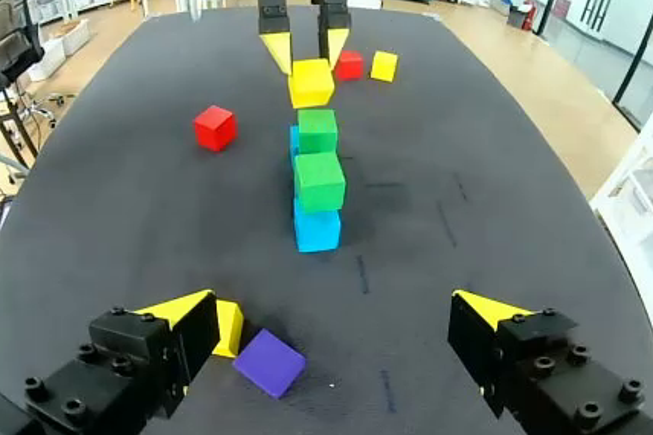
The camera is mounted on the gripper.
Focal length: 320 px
Which side of the image has the red cube at (x=215, y=125) in it, right or left?
Left
Held up as a printed transparency and seen from its printed side, which side of the green cube at (x=321, y=182) would the red cube at (x=215, y=125) be on, left or right?
Left
Making a collage where they overlap and the real depth order is kept, which of the red cube at (x=215, y=125) or the purple cube at (x=269, y=362) goes in front?
The purple cube
